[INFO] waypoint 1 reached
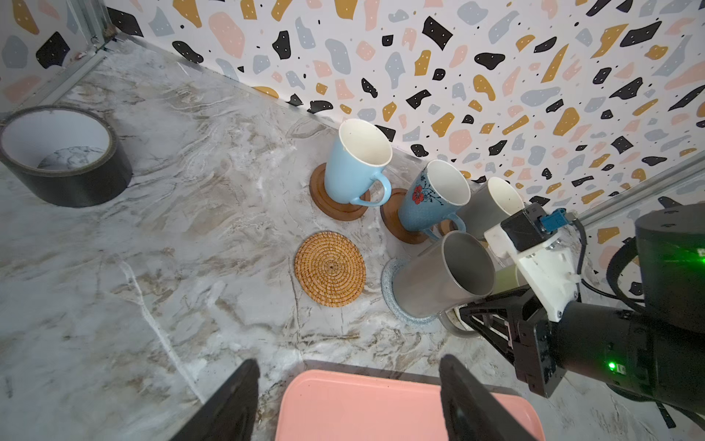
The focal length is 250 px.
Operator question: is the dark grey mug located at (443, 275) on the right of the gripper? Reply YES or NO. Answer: YES
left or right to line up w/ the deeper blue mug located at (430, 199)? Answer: right
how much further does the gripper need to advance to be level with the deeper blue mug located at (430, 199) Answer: approximately 28.3 centimeters
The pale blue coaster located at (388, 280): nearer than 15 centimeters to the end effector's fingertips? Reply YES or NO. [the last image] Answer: NO
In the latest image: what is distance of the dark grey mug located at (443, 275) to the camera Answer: approximately 28.2 centimeters
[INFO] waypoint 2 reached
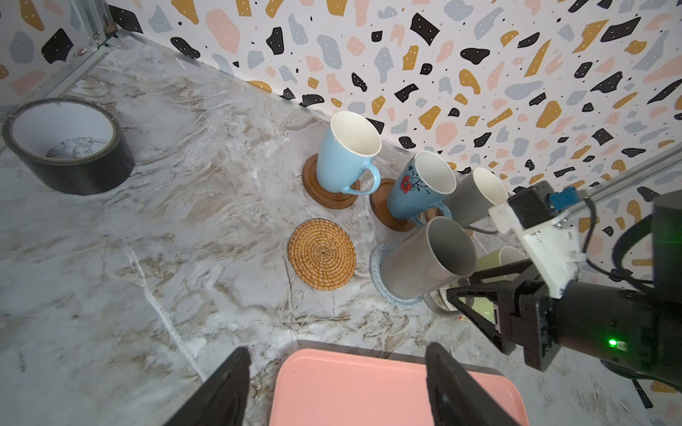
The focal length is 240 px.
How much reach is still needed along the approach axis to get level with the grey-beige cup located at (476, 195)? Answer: approximately 33.0 centimeters
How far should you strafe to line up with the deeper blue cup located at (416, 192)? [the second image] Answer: right: 13.0 centimeters
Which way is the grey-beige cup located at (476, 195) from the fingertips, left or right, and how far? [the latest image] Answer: right: 25.0 centimeters
